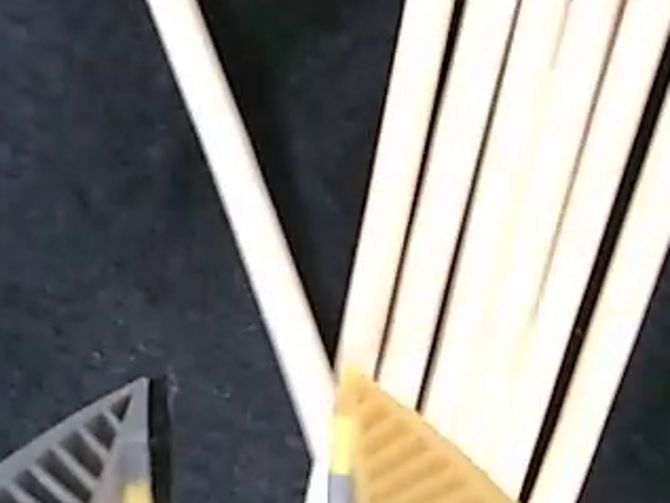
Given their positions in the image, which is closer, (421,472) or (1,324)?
(421,472)

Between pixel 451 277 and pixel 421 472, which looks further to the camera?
pixel 451 277

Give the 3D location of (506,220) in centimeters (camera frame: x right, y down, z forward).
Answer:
(2.2, -0.4, 12.7)

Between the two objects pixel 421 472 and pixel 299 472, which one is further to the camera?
pixel 299 472

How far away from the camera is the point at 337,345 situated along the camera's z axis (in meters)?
0.136

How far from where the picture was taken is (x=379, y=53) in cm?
12.5

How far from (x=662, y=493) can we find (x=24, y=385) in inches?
3.63

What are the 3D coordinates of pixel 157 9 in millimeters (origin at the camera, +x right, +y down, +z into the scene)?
(-23, -31, 124)

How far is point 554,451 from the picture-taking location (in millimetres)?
136

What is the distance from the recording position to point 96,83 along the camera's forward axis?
13.0 cm

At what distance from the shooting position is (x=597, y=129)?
124 millimetres

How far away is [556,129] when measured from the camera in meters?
0.124

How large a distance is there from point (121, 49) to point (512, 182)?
54 millimetres

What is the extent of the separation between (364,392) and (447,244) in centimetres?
2.2

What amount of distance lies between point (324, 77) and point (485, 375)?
0.147ft

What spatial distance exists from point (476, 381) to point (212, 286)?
0.126 ft

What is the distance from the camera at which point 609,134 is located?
0.405 ft

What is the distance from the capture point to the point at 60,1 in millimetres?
128

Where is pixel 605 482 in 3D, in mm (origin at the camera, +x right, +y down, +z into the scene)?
(36, 31, 136)

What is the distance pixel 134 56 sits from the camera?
12.8 centimetres
